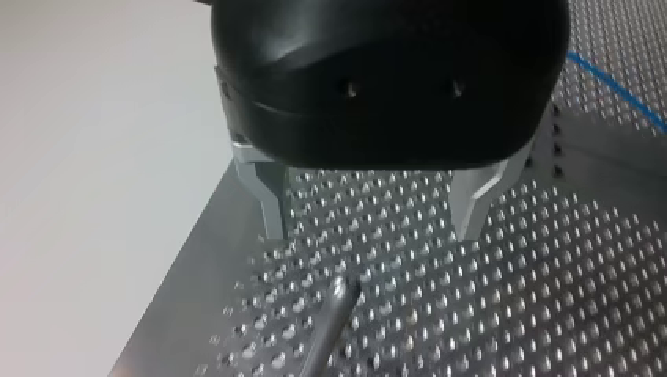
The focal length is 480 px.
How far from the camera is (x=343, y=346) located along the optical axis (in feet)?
1.062

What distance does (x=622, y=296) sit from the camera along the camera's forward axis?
0.393 m

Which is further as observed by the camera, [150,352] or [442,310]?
[442,310]

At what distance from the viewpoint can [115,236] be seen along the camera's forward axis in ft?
1.125

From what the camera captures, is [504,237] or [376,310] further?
[504,237]

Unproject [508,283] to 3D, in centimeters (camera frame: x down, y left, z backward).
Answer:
(6.4, -13.4, -37.9)

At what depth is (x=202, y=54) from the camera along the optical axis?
47.7 centimetres

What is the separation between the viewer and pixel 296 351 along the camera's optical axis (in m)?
0.316

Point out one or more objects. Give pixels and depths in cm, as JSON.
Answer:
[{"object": "perforated table", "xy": [551, 299], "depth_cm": 37.8}, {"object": "thin metal post", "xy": [329, 325], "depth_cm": 19.5}]

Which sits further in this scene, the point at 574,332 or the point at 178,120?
the point at 178,120

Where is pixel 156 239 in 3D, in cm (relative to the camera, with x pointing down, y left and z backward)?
(2.6, 13.2, -34.8)

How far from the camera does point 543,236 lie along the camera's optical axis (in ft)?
1.358

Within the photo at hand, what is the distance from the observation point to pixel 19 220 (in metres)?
0.337

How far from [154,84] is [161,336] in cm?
24.3

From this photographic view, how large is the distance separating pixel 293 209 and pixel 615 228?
0.973 feet

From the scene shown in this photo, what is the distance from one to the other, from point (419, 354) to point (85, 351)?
214mm

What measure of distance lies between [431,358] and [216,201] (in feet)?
0.648

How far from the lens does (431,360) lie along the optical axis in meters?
0.330
